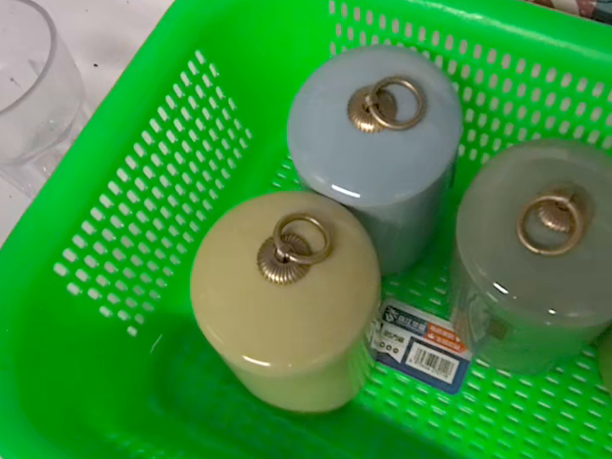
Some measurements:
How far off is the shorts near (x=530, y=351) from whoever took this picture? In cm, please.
no shorts in view
Which object, the basket near (x=32, y=417) or point (x=589, y=450), has more distance to the camera?
point (x=589, y=450)
